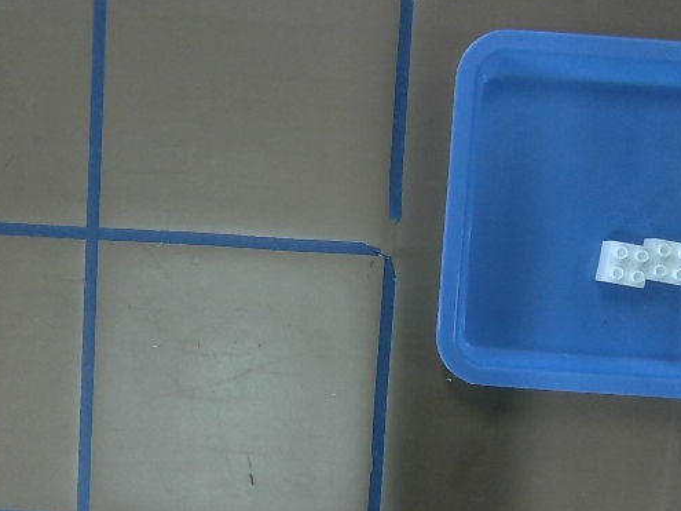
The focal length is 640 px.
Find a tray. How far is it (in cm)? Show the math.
Position in the image: (592, 141)
Opposite edges: (615, 393), (638, 40)
Apparent size = sqrt((638 - 615)**2 + (393 - 40)**2) = 354 px
Real size ~ 26.2 cm
Distance = focal length * real size / apparent size = 640 * 26.2 / 354 = 47.4 cm
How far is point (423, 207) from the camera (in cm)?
51.0
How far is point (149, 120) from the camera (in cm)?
50.7
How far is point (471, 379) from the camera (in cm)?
48.5
